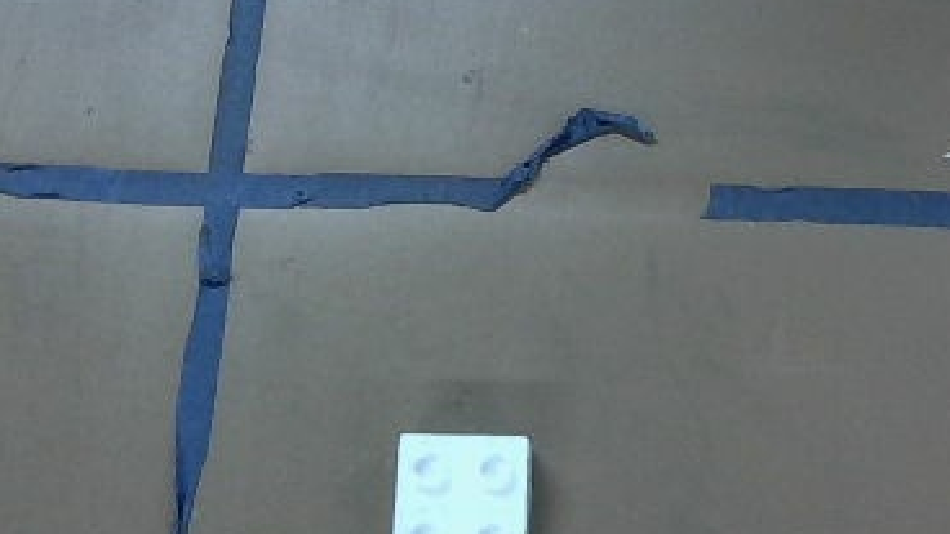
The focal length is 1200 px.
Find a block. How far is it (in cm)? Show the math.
Position in the image: (463, 483)
Edge pixels: (395, 503), (526, 507)
Size in the image = √((526 - 395)² + (507 - 503)²) = 131 px
True size ≈ 3.2 cm
Depth = focal length × true size / size in the image = 1200 × 3.2 / 131 = 29.3 cm
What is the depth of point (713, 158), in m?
0.330
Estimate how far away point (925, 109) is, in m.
0.332
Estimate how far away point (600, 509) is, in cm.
30.3
